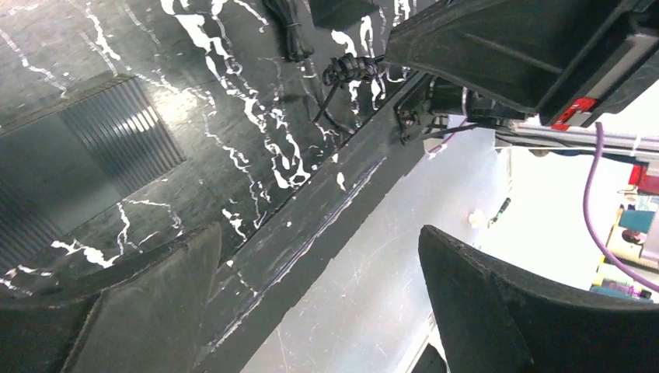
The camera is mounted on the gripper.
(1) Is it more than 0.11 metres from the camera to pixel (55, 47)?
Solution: Yes
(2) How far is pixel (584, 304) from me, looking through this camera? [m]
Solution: 0.062 metres
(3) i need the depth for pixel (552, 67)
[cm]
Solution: 14.6 centimetres
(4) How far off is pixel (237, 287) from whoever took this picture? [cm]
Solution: 34.6 centimetres
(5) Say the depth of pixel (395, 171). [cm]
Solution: 50.4 centimetres
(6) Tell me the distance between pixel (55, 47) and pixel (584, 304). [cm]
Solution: 27.6 centimetres
